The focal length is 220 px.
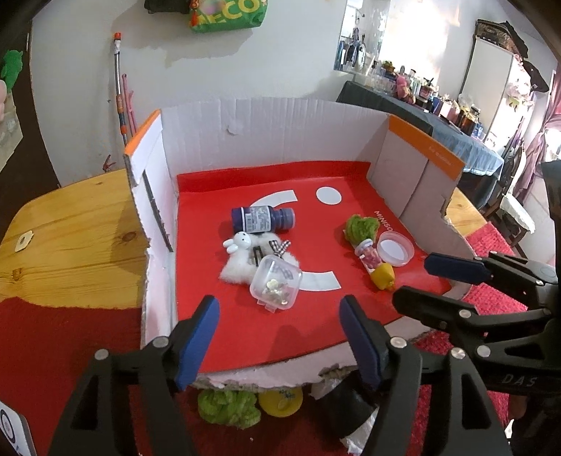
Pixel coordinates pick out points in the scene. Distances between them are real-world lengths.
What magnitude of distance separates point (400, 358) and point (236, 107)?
9.31 inches

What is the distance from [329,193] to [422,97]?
1.256 m

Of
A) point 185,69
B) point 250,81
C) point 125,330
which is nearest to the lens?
point 125,330

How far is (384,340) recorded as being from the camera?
0.229ft

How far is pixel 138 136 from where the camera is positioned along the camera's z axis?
0.115 m

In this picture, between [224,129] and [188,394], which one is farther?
[224,129]

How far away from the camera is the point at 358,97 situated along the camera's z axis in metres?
0.986

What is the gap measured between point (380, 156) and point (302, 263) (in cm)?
19.8

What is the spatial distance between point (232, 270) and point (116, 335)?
11.6 centimetres

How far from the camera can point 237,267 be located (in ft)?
0.556

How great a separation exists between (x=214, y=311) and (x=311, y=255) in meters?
0.118

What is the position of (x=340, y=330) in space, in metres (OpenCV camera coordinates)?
(0.045, 0.077, 0.149)

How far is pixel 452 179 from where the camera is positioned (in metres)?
0.170

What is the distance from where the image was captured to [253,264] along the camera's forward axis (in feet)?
0.569

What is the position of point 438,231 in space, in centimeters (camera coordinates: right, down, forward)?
(17.4, 0.1, 20.0)

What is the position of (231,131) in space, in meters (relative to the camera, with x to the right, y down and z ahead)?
(-0.052, -0.103, 0.216)

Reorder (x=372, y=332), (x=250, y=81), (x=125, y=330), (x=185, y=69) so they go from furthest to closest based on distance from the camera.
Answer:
(x=250, y=81), (x=185, y=69), (x=125, y=330), (x=372, y=332)

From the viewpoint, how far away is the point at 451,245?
18.1 centimetres

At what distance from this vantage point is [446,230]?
0.617 ft

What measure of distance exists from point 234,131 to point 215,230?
10.7 cm

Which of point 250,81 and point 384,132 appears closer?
point 384,132

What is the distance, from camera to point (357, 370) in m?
0.122

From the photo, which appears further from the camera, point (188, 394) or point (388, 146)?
point (388, 146)
